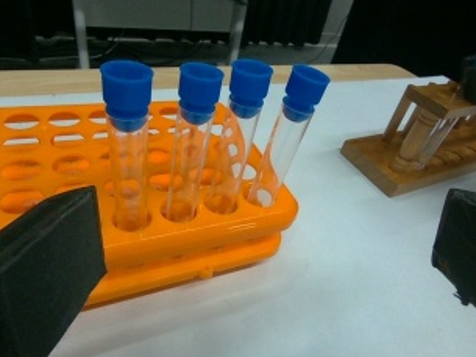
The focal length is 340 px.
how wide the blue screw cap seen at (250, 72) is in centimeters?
1.5 cm
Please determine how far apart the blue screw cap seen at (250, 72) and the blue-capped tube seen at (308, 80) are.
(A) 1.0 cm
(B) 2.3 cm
B
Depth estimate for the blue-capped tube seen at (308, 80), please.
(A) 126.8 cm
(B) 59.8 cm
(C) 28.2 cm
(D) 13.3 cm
D
